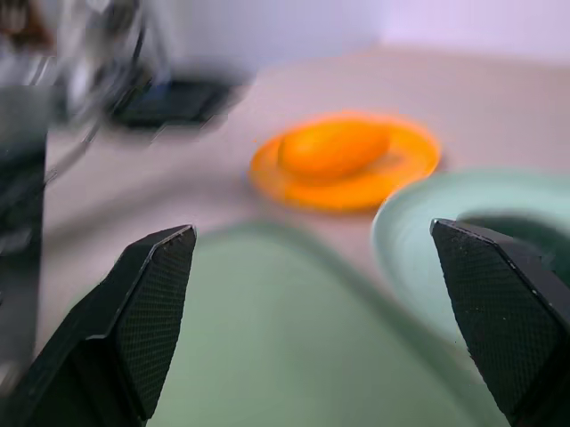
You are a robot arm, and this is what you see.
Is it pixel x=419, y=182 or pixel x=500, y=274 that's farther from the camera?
Pixel x=419, y=182.
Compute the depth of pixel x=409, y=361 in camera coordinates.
0.197 m.
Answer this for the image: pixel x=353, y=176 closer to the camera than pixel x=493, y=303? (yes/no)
No.
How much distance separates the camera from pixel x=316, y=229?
0.306 m.
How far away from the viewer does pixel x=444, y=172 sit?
0.350 m.
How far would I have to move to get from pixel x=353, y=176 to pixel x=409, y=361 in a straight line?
0.210 m.
